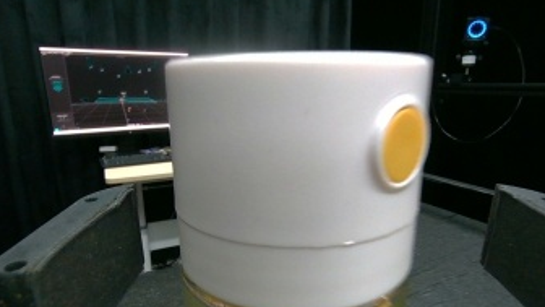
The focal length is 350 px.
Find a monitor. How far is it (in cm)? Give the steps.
Location: (104, 83)
Edges: (112, 51), (112, 132)
Size in pixels = 132 - 51 = 81 px
Real size: about 40.2 cm
Distance from the camera = focal length * real size / size in pixels = 350 * 40.2 / 81 = 173.7 cm
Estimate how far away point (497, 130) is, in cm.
118.2
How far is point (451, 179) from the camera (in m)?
1.32
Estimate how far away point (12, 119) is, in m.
1.74
